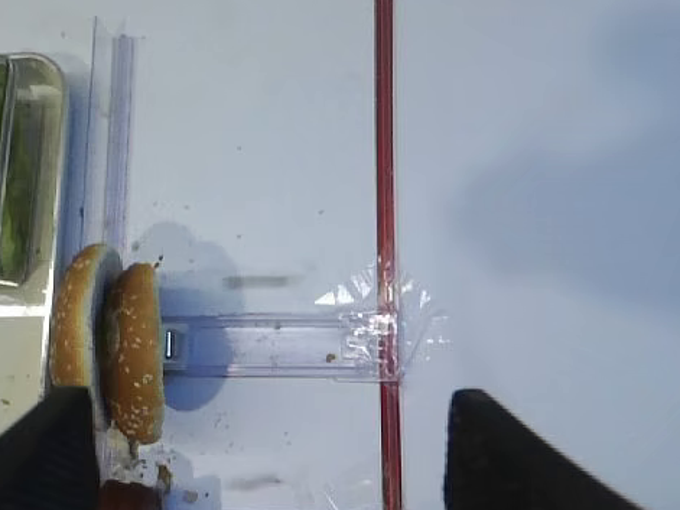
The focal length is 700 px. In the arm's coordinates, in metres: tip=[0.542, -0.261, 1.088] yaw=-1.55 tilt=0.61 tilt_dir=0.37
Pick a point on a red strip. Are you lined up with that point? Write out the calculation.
Red strip: at (391, 458)
Where the gripper would land, going straight down: (383, 402)
Gap right in the picture ≈ 0.004 m
Gap up in the picture ≈ -0.029 m
Picture right, in the arm's axes = (cos(yaw), sin(yaw)) = (cos(-1.55), sin(-1.55)) = (0.021, -1.000)
Picture up, in the arm's axes = (-sin(yaw), cos(yaw)) = (1.000, 0.021)
Move = gap right * picture right + gap up * picture up = 0.004 * (0.021, -1.000) + (-0.029) * (1.000, 0.021) = (-0.029, -0.005) m
Target = tip + move = (0.542, -0.261) + (-0.029, -0.005) = (0.513, -0.266) m
Length of the move = sqrt((-0.029)^2 + (-0.005)^2) = 0.029 m
Lined up (within 0.02 m)? 0.029 >= 0.02, so no
